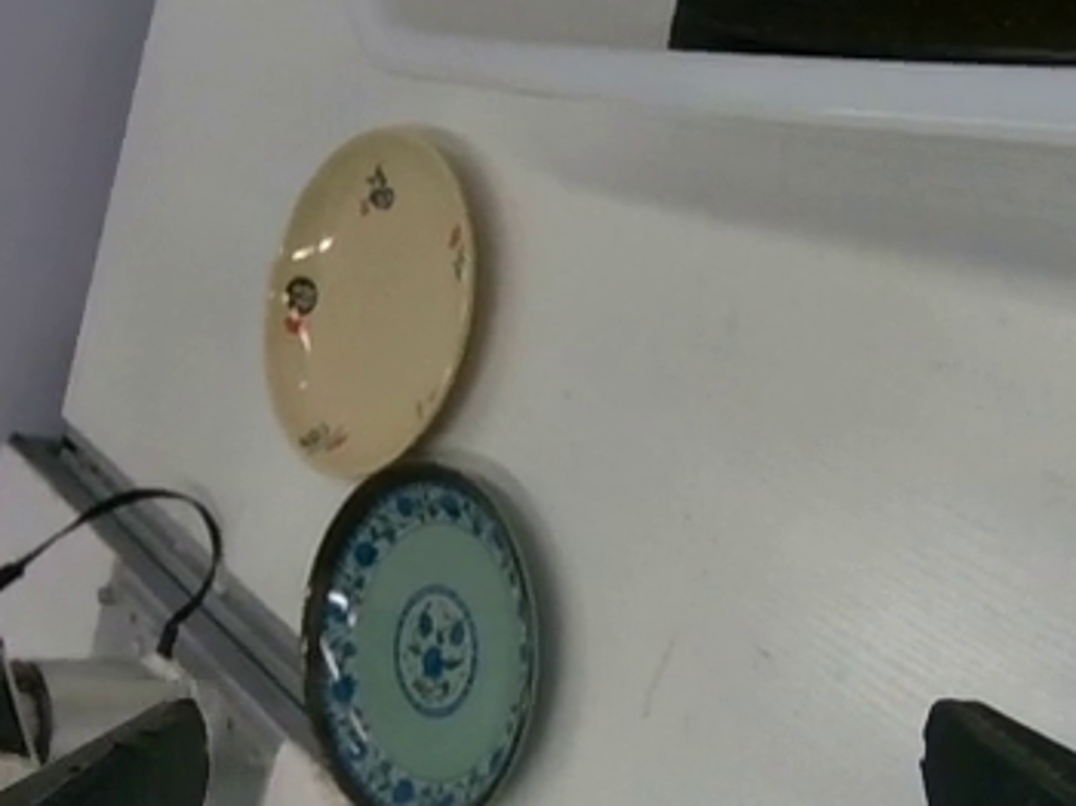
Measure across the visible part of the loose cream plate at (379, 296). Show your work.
True span ≈ 15.0 cm
Edges: (337, 476), (406, 132)
Span in pixels = √((406 - 337)² + (476 - 132)²) = 351 px
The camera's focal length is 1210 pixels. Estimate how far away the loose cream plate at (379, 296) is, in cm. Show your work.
Distance from the camera = focal length · true span / span in pixels = 1210 · 15.0 / 351 = 51.7 cm
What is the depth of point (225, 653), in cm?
60.8
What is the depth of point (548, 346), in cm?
45.8
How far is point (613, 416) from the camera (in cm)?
43.3
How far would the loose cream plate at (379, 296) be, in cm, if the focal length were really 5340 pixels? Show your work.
Distance from the camera = focal length · true span / span in pixels = 5340 · 15.0 / 351 = 228.2 cm
